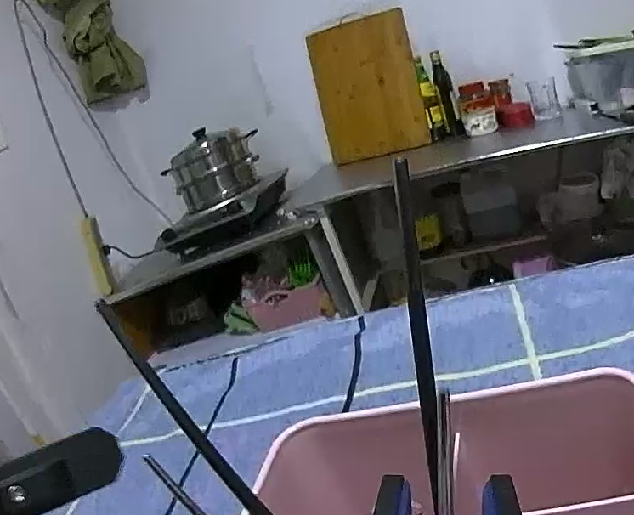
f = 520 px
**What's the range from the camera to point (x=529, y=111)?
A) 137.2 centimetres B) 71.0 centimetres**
A

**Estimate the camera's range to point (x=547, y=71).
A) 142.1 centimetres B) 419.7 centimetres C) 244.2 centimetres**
A

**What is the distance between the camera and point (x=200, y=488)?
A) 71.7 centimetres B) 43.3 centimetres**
B

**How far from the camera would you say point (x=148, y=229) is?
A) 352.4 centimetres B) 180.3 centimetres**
B

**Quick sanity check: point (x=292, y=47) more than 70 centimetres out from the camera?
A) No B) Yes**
B

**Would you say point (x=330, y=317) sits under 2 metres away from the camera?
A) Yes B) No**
A

